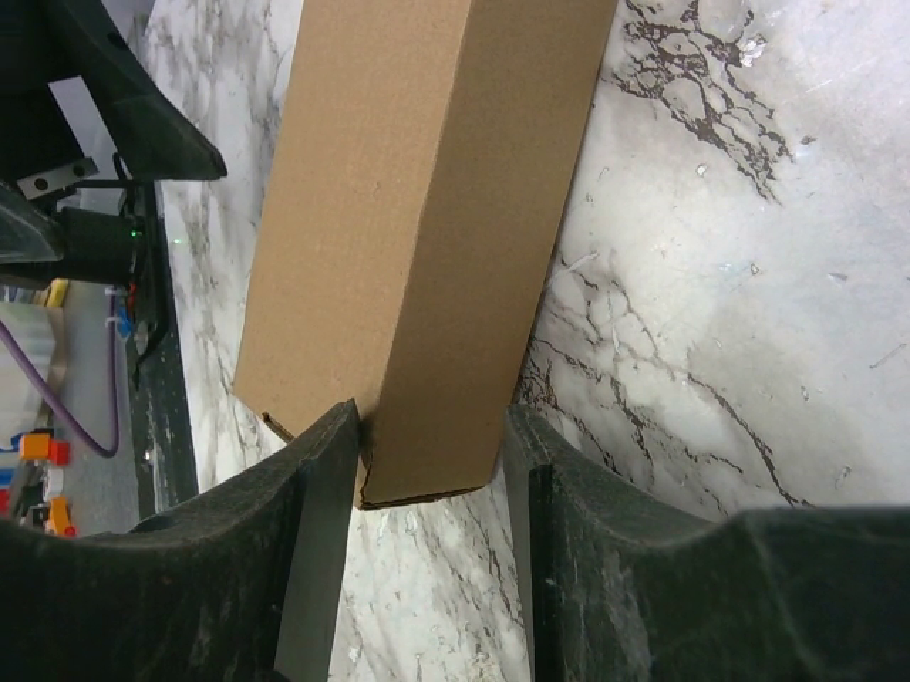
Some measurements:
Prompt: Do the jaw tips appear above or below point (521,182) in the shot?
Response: Below

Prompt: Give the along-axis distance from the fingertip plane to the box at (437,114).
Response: 0.047 m

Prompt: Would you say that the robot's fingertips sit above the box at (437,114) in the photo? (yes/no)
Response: No

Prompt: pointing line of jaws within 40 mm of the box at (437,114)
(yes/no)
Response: No

